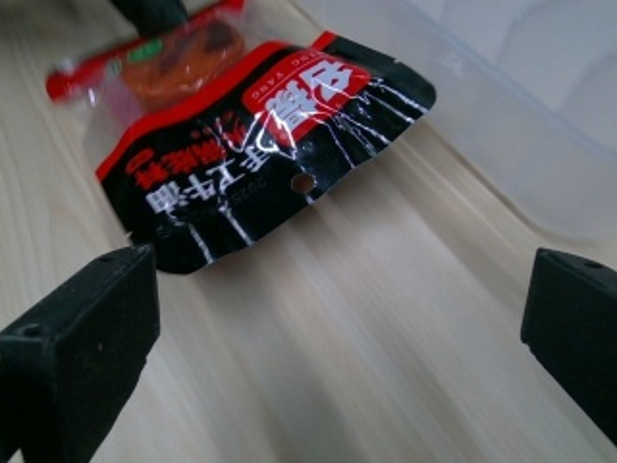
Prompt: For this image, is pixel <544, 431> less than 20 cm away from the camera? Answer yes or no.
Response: Yes

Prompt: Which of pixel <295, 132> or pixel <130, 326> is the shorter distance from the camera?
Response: Pixel <130, 326>

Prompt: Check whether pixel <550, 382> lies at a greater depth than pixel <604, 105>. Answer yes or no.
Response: No

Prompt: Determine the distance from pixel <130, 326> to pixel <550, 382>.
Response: 12.3 cm

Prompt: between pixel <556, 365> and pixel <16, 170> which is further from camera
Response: Pixel <16, 170>

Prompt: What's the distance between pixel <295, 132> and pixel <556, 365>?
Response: 9.8 cm

